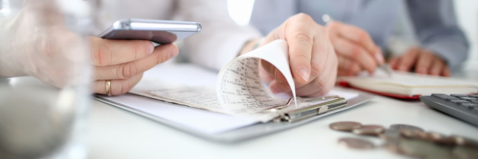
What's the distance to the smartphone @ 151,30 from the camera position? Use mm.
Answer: 332 millimetres.
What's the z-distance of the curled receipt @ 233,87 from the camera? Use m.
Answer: 0.393 metres.
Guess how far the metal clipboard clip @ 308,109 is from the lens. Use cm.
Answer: 35.4 centimetres.
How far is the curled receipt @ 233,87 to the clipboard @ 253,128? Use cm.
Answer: 9.2 centimetres.
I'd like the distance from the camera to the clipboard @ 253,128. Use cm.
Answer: 31.1 centimetres.
